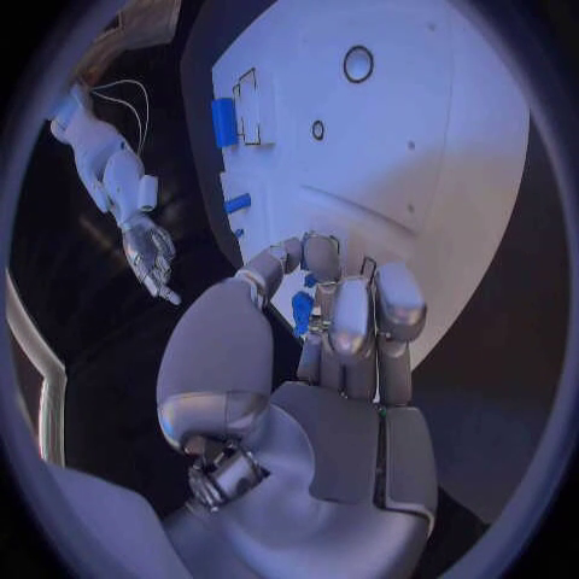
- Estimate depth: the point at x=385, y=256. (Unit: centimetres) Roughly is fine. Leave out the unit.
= 11
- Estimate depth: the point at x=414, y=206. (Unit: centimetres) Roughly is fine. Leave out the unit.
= 8
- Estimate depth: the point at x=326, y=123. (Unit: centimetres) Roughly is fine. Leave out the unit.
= 10
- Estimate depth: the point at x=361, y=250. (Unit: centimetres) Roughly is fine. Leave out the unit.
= 13
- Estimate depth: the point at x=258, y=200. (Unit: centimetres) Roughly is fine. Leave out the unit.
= 22
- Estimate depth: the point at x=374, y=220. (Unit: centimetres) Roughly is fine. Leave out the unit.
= 11
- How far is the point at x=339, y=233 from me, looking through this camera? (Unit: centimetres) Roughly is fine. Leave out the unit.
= 14
